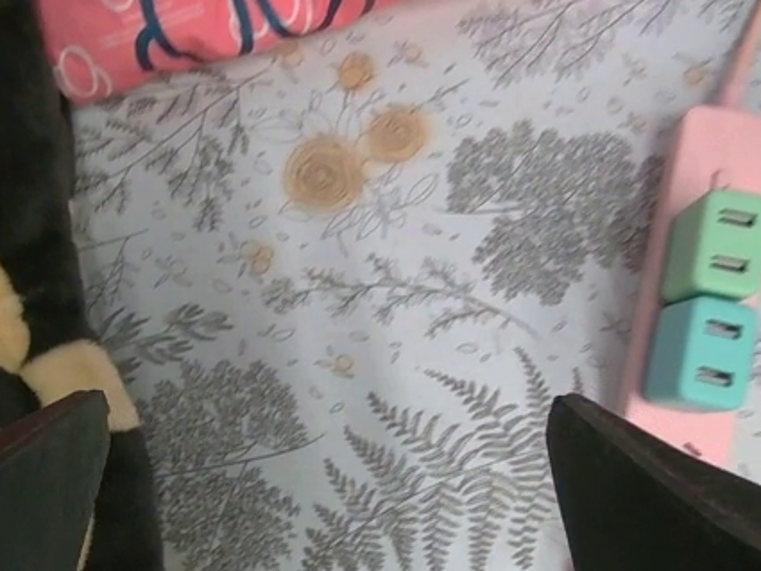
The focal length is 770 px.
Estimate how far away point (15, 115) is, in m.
0.293
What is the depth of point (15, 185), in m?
0.286
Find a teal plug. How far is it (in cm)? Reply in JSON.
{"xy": [708, 324], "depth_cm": 28.4}
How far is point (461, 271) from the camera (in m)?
0.368
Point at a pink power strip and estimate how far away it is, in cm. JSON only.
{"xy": [729, 142], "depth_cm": 33.7}
